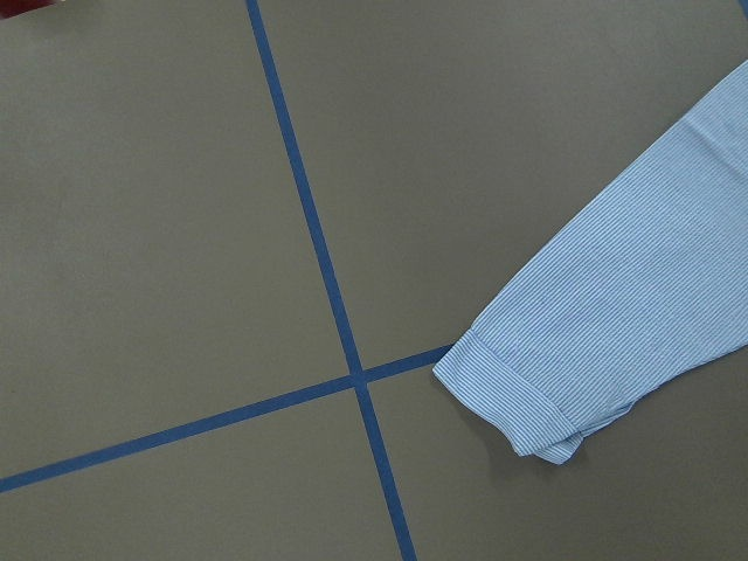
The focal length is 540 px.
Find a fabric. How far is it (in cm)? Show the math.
Location: (632, 298)
Edge pixels: (582, 209), (718, 356)
Span in the image = √((718 − 582)² + (356 − 209)²) = 200 px
Actual span ≈ 14.8 cm
Distance from the camera = focal length × actual span ÷ span in the image = 540 × 14.8 ÷ 200 = 40.0 cm
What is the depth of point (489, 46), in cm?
45.9
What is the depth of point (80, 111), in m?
0.467
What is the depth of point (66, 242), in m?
0.447
